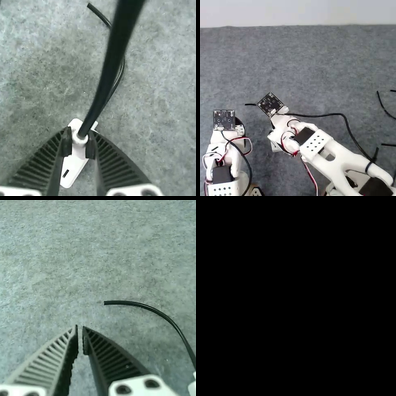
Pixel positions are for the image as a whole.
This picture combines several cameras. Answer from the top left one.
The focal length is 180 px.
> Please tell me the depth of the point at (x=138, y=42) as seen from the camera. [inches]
The point at (x=138, y=42) sits about 7.4 in away.
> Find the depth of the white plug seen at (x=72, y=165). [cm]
It's about 15.9 cm away.
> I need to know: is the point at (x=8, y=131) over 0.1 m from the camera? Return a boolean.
True
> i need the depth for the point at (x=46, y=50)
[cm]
About 17.9 cm.
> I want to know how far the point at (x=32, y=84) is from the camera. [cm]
Approximately 17.5 cm.
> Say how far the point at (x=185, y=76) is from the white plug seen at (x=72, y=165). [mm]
Best guess: 136 mm.
